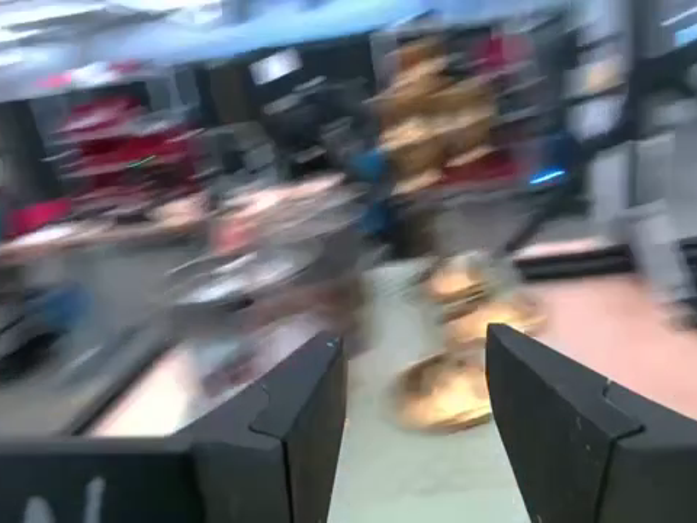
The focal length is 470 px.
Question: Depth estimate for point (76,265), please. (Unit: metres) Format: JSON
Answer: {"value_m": 2.986}

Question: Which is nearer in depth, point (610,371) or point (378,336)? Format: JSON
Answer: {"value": "point (378,336)"}

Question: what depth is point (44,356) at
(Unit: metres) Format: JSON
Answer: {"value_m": 3.133}

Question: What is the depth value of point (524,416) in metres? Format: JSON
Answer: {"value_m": 0.082}

